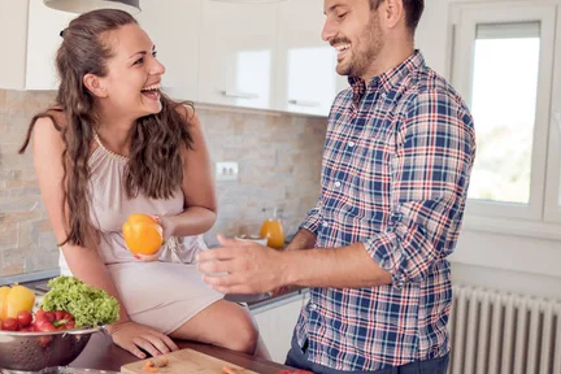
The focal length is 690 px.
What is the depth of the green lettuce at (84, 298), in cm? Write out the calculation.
Endpoints: (47, 287), (118, 318)
Real size ≈ 16.4 cm
Size in the image = √((118 − 47)² + (318 − 287)²) = 77 px
Depth = focal length × real size / size in the image = 690 × 16.4 / 77 = 147.0 cm
